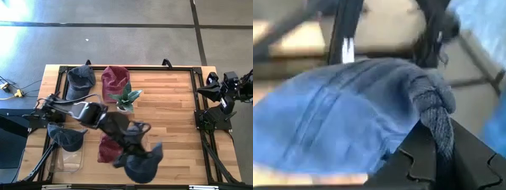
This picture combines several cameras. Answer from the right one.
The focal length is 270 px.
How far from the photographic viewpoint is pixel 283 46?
66.3 cm

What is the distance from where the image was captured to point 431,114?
0.294ft

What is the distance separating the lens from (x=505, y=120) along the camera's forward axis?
0.707m

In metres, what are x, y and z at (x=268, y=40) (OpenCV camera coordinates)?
(-0.191, -0.096, 0.507)

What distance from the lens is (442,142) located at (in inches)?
3.21

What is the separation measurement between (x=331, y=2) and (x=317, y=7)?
2.5 cm

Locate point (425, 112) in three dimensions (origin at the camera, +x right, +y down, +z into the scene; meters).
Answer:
(0.016, 0.006, 0.092)

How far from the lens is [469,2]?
7.265ft

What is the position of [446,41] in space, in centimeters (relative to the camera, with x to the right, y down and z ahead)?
(16.9, -13.4, 67.4)

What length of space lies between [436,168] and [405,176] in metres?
0.011

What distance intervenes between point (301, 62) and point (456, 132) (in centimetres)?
59.7

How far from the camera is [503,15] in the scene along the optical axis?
1966mm

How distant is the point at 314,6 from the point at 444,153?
1.463 feet

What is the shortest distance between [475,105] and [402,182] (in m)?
2.027

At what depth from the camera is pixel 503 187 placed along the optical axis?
2.19 inches

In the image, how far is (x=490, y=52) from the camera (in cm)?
220.3

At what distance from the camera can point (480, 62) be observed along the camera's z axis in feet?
7.736

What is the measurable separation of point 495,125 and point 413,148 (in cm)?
74.0
